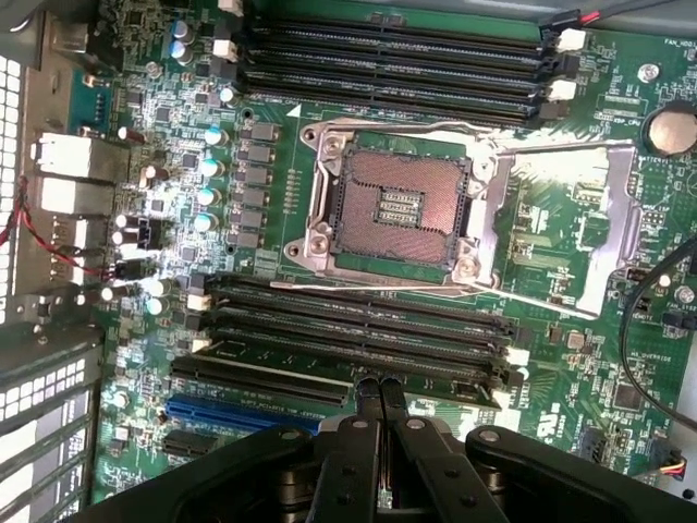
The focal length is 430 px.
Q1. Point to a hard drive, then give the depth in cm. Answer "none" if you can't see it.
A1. none

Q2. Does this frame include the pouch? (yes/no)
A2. no

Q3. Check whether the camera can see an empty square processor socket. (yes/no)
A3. yes

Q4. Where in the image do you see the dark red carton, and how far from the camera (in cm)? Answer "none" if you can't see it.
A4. none

